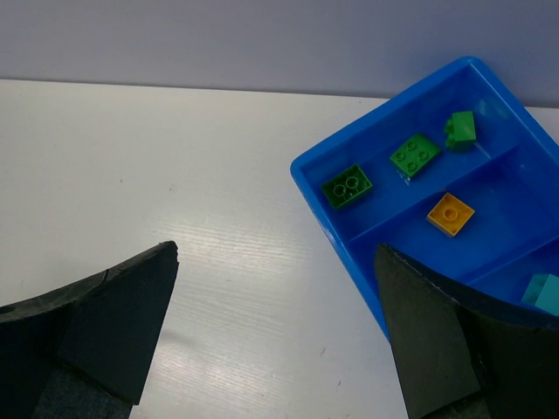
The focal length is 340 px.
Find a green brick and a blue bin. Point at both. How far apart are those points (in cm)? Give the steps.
Green brick: at (350, 183), depth ~ 37.7 cm
Blue bin: at (505, 178), depth ~ 34.9 cm
Difference across the image ~ 15.4 cm
Depth difference = 37.7 - 34.9 = 2.8 cm
Straight-line distance = sqrt(difference across the image**2 + depth difference**2) = sqrt(15.4**2 + 2.8**2) = 15.7 cm
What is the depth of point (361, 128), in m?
0.320
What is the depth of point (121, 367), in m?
0.101
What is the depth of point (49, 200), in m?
0.504
